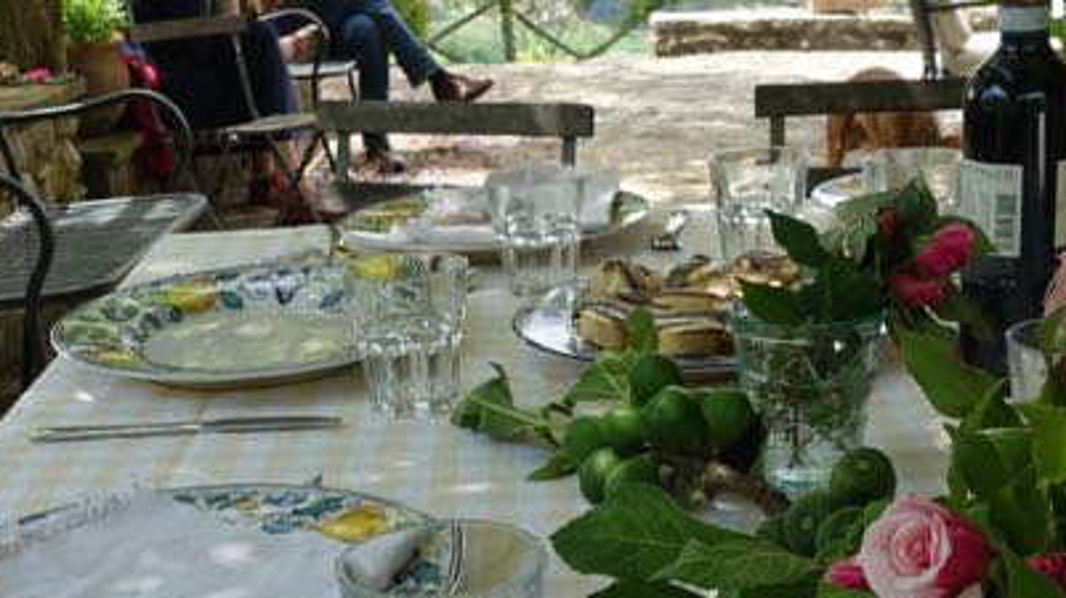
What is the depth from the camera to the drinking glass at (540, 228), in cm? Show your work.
Edges: (530, 164), (546, 303)
Real size across the line of sight ≈ 12.7 cm
Apparent size = √((546 − 530)² + (303 − 164)²) = 140 px
Focal length ≈ 1620 px
Depth = focal length × real size / apparent size = 1620 × 12.7 / 140 = 147.0 cm
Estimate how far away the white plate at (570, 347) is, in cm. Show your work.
Edges: (513, 327), (736, 375)
Real size across the line of sight ≈ 18.0 cm
Apparent size = √((736 − 513)² + (375 − 327)²) = 228 px
Depth = focal length × real size / apparent size = 1620 × 18.0 / 228 = 127.9 cm
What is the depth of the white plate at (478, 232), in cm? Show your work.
Edges: (341, 222), (644, 226)
Real size across the line of sight ≈ 31.7 cm
Apparent size = √((644 − 341)² + (226 − 222)²) = 303 px
Depth = focal length × real size / apparent size = 1620 × 31.7 / 303 = 169.5 cm
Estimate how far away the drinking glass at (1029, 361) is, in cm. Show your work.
Edges: (1024, 321), (1031, 402)
Real size across the line of sight ≈ 4.1 cm
Apparent size = √((1031 − 1024)² + (402 − 321)²) = 81 px
Depth = focal length × real size / apparent size = 1620 × 4.1 / 81 = 82.0 cm
